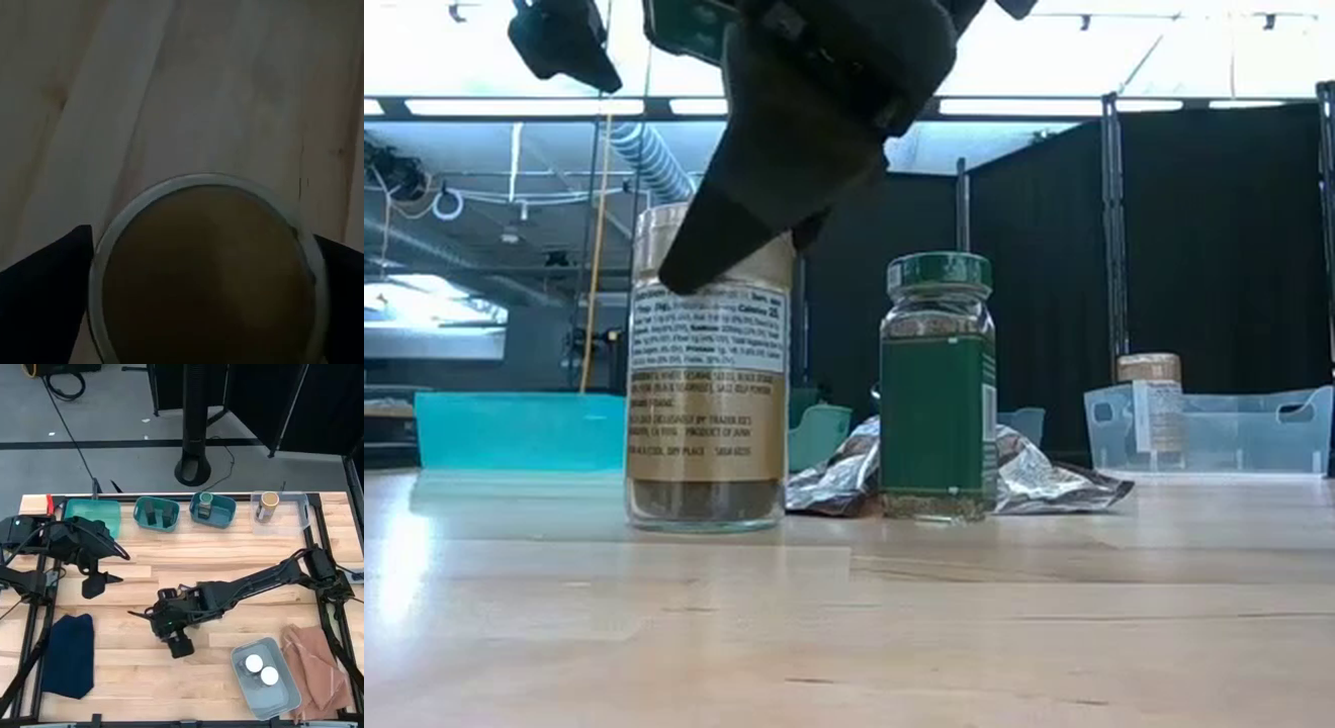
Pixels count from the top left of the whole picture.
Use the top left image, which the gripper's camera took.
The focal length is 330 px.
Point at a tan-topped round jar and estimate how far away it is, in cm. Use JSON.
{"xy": [206, 273], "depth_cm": 8.1}
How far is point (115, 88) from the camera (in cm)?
20.7
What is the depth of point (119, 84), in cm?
20.8
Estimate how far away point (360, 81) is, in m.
0.216
